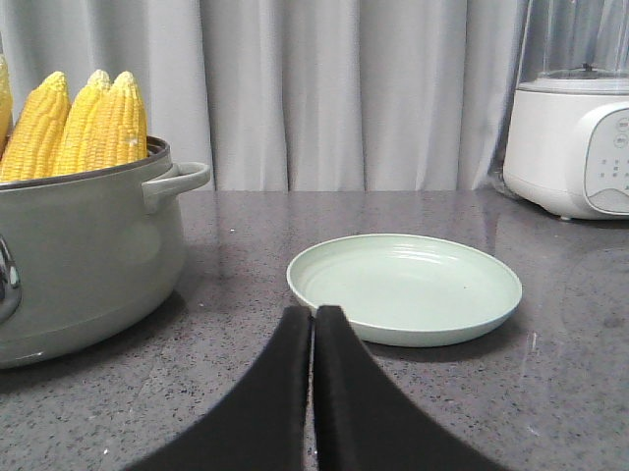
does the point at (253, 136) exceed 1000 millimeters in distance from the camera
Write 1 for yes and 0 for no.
0
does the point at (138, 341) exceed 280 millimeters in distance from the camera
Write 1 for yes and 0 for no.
1
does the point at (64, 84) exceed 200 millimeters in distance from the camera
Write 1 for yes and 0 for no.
1
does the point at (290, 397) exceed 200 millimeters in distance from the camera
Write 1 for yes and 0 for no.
0
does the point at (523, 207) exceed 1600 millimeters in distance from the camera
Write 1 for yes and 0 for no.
0
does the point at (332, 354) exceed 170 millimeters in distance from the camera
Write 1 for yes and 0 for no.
0
